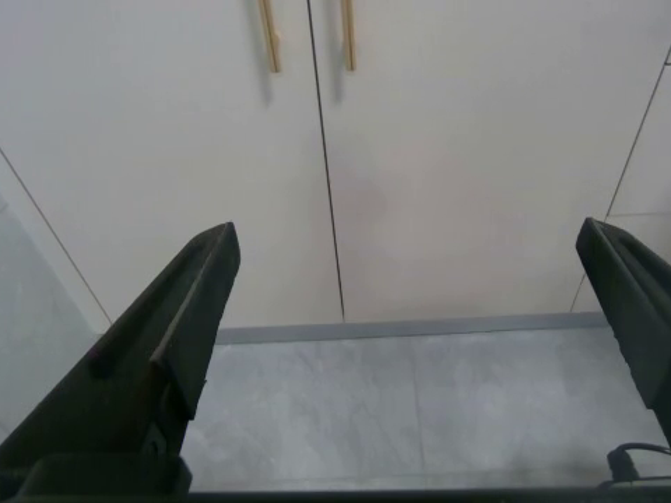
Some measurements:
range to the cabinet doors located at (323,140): 57 centimetres
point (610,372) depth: 81 centimetres
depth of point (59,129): 56 centimetres
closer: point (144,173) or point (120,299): Point (144,173)
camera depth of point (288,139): 57 centimetres
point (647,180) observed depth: 60 centimetres
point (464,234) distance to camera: 67 centimetres
